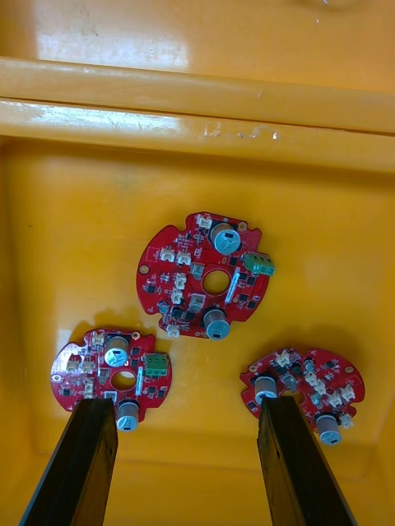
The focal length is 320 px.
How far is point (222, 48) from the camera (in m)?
0.18
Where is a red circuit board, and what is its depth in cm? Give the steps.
Position in the image: (90, 373)
Opposite edges: (53, 363), (171, 381)
Span in pixels = sqrt((171 - 53)^2 + (381 - 363)^2) = 119 px
Actual span: about 9.0 cm
Depth = focal length * actual span / span in pixels = 320 * 9.0 / 119 = 24.2 cm
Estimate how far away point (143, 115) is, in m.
0.14
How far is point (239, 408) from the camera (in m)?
0.27
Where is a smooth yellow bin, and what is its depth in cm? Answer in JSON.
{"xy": [299, 125], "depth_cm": 13.8}
